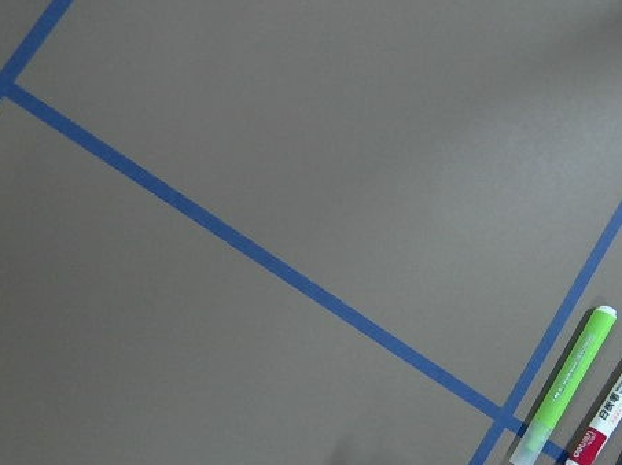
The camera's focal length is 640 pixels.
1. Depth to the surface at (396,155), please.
17.5 in
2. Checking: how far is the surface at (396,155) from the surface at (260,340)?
6.2 in
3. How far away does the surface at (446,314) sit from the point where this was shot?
17.6 in
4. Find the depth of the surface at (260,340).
16.5 in
